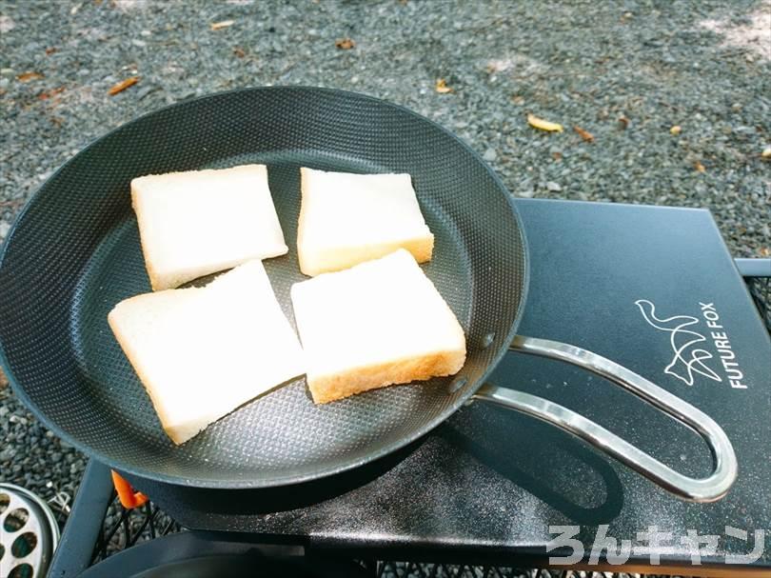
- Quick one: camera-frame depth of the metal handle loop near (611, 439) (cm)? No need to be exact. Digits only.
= 28
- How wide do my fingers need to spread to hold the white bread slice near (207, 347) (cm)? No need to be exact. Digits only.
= 6
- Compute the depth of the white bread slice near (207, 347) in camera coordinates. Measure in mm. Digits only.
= 338
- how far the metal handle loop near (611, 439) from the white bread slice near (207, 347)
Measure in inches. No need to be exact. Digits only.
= 6
